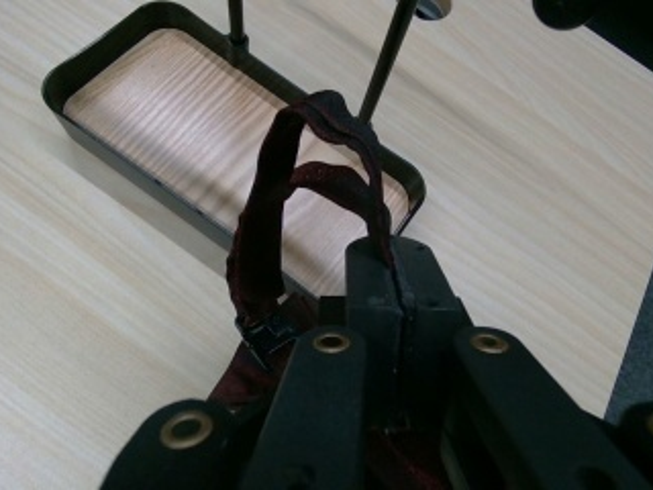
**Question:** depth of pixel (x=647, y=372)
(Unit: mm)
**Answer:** About 940 millimetres

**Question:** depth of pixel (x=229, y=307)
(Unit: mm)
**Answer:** About 241 millimetres

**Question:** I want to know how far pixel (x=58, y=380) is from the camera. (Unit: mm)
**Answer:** About 216 millimetres

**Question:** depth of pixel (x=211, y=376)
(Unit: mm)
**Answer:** About 227 millimetres

